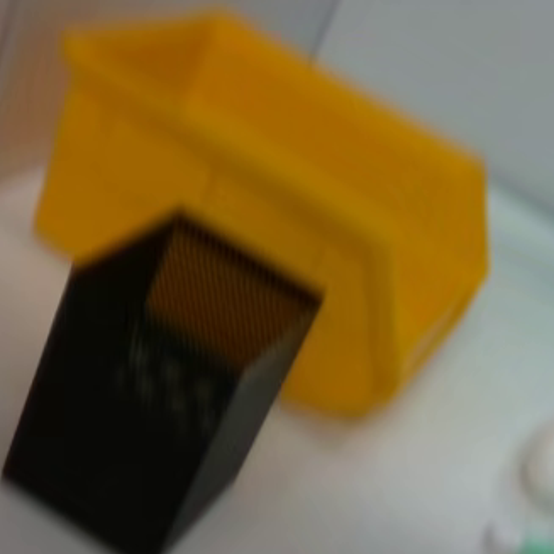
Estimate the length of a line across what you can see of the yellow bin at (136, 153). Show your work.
Real size ~ 23.0 cm
Edges: (68, 96), (455, 320)
Apparent size = sqrt((455 - 68)**2 + (320 - 96)**2) = 447 px
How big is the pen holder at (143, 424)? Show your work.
Real size ~ 12.1 cm
Edges: (78, 525), (221, 239)
Apparent size = sqrt((221 - 78)**2 + (525 - 239)**2) = 320 px
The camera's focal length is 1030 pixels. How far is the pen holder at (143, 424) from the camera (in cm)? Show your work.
Depth = focal length * real size / apparent size = 1030 * 12.1 / 320 = 38.9 cm
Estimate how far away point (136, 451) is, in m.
0.37
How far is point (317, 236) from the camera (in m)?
0.46
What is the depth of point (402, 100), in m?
0.86
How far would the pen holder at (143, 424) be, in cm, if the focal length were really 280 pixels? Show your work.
Depth = focal length * real size / apparent size = 280 * 12.1 / 320 = 10.6 cm
